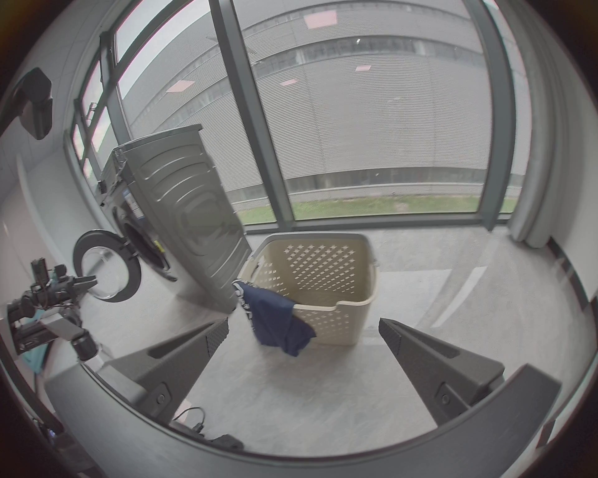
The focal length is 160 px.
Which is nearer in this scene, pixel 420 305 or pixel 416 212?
pixel 420 305

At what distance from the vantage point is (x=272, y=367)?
514 millimetres

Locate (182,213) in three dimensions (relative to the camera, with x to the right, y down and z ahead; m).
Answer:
(-0.435, -0.090, 0.513)

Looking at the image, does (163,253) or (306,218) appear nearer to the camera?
(163,253)

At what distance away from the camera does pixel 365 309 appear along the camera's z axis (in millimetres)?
321

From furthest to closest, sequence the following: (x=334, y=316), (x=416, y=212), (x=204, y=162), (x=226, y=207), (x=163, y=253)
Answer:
(x=416, y=212) > (x=226, y=207) > (x=204, y=162) > (x=163, y=253) > (x=334, y=316)

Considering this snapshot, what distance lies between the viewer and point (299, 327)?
0.444m

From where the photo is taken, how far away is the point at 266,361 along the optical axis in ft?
1.768

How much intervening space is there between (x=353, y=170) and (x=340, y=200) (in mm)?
223

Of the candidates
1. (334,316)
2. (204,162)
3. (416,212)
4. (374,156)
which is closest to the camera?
(334,316)

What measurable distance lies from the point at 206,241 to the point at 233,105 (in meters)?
0.823

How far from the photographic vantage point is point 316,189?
1.054m

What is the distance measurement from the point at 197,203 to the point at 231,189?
25.75 inches

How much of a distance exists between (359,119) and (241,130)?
2.298 ft

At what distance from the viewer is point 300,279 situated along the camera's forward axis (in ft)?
2.371

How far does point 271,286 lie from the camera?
0.613 metres

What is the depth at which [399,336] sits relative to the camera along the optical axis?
72 millimetres

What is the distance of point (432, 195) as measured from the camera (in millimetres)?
879

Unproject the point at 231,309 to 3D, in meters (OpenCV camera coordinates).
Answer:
(-0.344, 0.359, 0.739)

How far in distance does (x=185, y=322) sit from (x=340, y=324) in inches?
34.74

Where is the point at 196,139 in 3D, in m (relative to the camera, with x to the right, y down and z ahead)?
(-0.437, -0.420, 0.545)

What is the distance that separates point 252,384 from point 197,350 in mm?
655

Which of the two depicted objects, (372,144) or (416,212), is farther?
(416,212)
